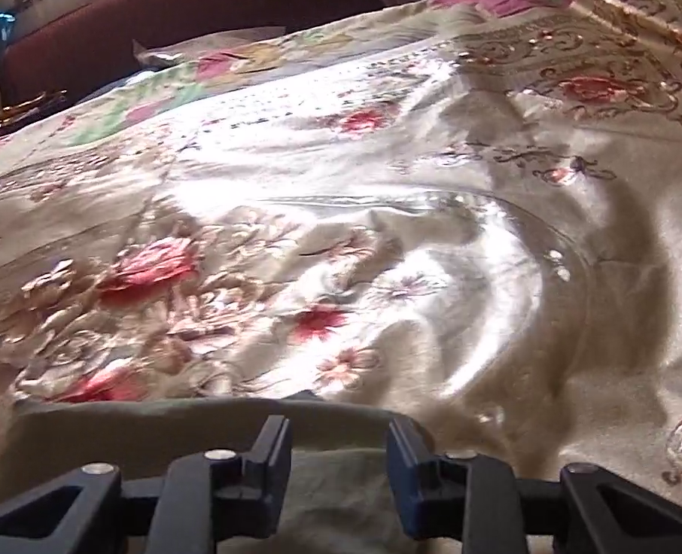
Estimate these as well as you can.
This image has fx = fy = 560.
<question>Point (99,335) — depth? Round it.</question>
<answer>39 centimeters</answer>
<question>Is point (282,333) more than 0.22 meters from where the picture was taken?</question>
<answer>Yes</answer>
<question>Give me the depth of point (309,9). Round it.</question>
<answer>199 centimeters</answer>
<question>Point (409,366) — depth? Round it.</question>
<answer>28 centimeters</answer>
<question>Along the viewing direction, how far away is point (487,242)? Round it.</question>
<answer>35 centimeters</answer>
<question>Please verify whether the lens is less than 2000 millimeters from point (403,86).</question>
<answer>Yes</answer>
